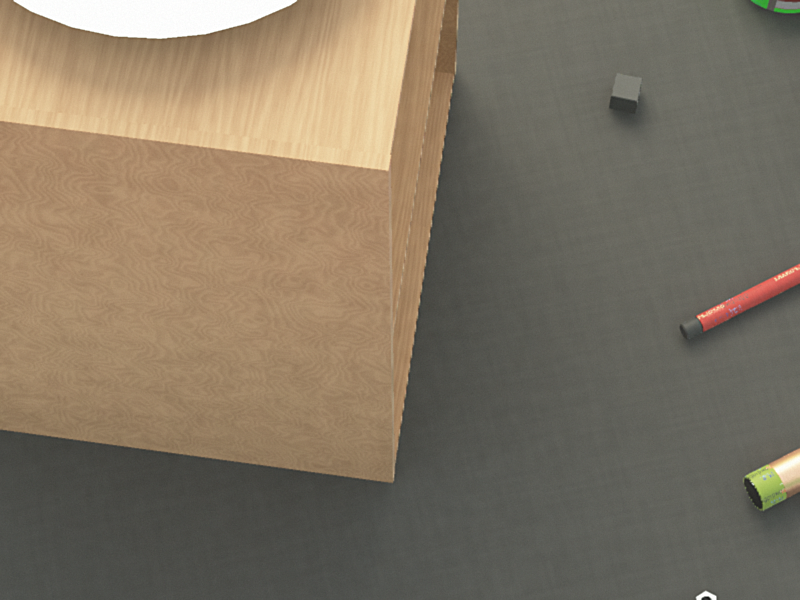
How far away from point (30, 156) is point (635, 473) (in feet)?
1.85

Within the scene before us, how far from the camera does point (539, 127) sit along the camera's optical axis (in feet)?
5.44

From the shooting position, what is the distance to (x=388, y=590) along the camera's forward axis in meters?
1.52

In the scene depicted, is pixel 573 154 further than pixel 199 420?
Yes

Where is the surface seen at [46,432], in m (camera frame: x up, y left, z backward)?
(-0.091, 0.243, -1.558)

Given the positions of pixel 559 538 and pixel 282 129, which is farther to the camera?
pixel 559 538

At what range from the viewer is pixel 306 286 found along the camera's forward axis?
125.7 cm

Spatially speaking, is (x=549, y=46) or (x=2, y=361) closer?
(x=2, y=361)

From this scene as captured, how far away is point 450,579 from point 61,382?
0.29 meters

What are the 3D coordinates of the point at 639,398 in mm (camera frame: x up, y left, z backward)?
(-69, -167, -1574)

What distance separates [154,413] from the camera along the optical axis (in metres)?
1.49

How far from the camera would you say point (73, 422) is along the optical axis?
5.018ft

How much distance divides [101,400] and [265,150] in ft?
1.36

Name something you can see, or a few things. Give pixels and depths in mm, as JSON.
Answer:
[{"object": "cube", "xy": [625, 93], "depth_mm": 1646}]

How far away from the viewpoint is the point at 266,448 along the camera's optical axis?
59.90 inches

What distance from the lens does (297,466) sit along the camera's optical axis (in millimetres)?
1547

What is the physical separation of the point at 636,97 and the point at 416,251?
0.20 meters

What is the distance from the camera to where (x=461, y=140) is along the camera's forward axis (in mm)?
1653
